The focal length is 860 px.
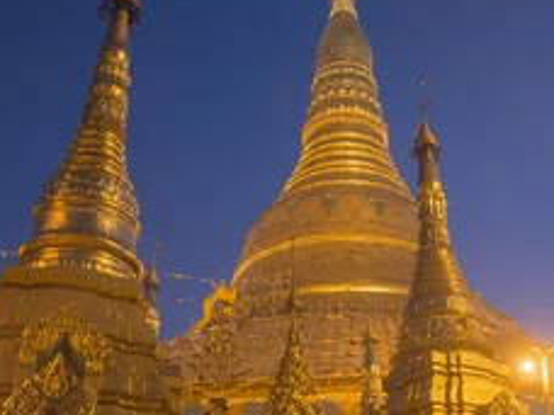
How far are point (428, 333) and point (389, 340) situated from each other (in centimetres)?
1333

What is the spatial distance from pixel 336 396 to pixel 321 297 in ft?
15.2

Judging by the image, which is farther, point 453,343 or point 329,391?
point 329,391

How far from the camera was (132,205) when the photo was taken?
507 inches

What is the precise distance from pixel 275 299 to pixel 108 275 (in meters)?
16.1

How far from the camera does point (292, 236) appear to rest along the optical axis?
28628 millimetres

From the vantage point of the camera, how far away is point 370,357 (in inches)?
540

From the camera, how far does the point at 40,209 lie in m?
12.6

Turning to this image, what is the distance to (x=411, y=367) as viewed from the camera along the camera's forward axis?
1012cm

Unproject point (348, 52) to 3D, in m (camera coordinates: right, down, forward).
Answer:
(3.07, -6.39, 36.90)

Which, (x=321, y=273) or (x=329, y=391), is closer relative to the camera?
(x=329, y=391)

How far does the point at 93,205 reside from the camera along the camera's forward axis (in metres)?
12.3

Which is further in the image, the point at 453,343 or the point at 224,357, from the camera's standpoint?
the point at 224,357

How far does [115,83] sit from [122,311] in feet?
15.9

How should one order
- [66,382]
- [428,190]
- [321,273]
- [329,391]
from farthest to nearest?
1. [321,273]
2. [329,391]
3. [428,190]
4. [66,382]

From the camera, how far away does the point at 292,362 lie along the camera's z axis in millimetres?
17196

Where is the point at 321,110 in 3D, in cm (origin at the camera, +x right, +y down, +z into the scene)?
(182, -370, 3428)

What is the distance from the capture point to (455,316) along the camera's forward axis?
1058 centimetres

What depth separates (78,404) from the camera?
7.55 m

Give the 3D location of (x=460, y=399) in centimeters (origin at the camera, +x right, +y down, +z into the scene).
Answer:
(209, 220, 954)

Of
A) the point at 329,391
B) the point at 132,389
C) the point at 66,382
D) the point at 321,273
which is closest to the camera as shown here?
the point at 66,382

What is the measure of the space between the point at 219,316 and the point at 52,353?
1683 centimetres

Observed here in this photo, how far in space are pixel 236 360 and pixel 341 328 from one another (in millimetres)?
3118
